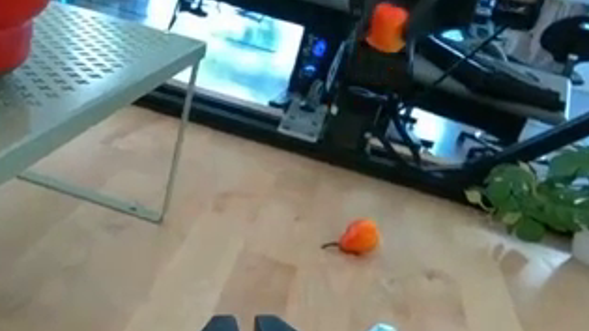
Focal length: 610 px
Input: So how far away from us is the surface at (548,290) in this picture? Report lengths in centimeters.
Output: 60.2 cm
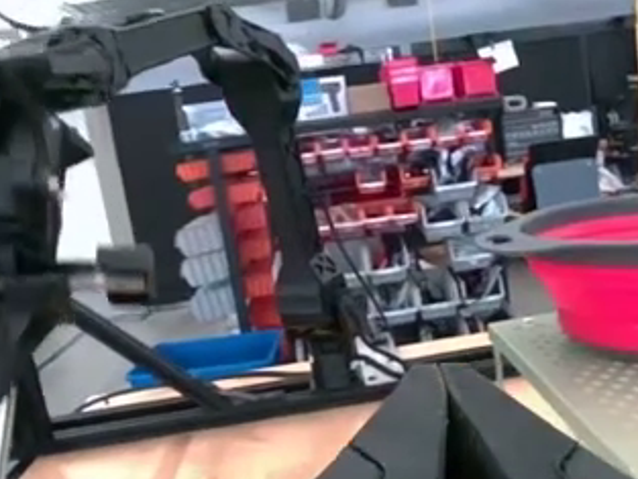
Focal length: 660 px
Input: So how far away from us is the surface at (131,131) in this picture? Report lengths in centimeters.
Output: 500.0 cm
